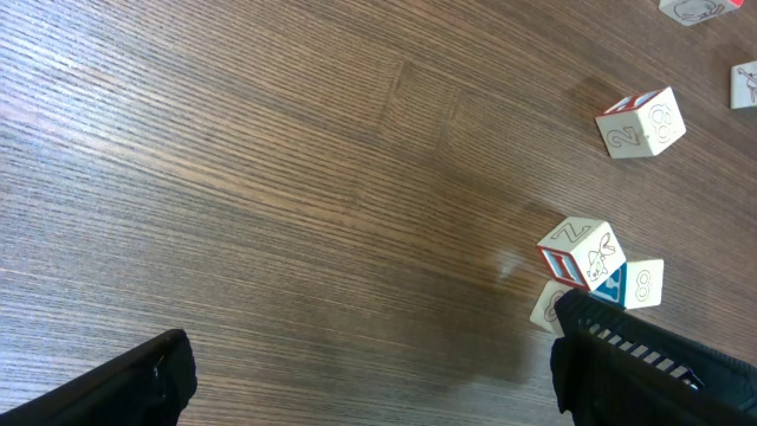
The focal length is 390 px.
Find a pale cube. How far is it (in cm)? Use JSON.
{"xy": [545, 320], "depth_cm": 24.1}
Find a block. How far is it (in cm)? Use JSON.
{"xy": [640, 124], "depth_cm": 21.7}
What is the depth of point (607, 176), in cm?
25.0
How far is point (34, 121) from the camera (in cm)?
15.7
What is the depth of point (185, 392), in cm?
9.2
